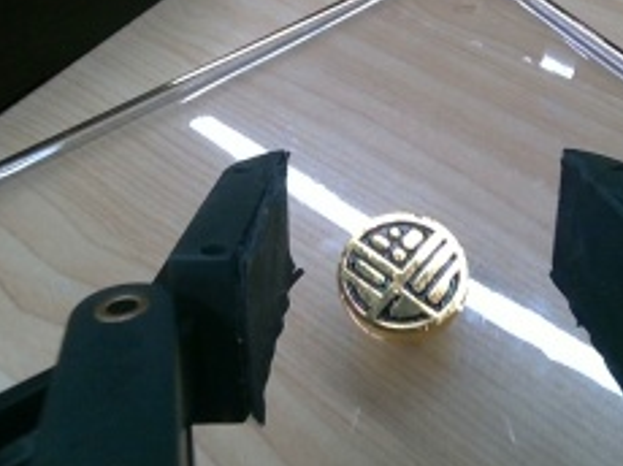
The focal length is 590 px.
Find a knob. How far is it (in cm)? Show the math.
Location: (404, 272)
Endpoints: (339, 274), (467, 274)
Span in pixels = 467 - 339 = 128 px
True span ≈ 3.1 cm
Distance from the camera = focal length × true span / span in pixels = 590 × 3.1 / 128 = 14.3 cm
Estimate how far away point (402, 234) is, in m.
0.15
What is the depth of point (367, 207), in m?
0.19
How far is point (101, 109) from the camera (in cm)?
22.8
